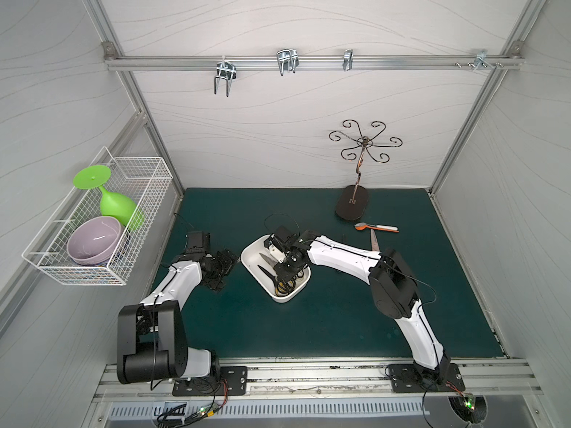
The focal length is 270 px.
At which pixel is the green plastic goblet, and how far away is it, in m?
(126, 210), 0.642 m
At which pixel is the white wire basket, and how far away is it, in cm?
(114, 212), 64.7 cm
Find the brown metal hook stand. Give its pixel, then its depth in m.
(347, 207), 1.171 m
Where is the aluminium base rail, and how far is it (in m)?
(268, 380), 0.767 m
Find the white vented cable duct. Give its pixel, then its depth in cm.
(133, 409), 71.6 cm
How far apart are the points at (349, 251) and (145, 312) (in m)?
0.421
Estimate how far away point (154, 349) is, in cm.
41.8
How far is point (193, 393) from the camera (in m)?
0.734
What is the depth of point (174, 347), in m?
0.434
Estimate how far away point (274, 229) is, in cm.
76.0
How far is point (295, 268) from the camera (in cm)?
80.7
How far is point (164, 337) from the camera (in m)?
0.436
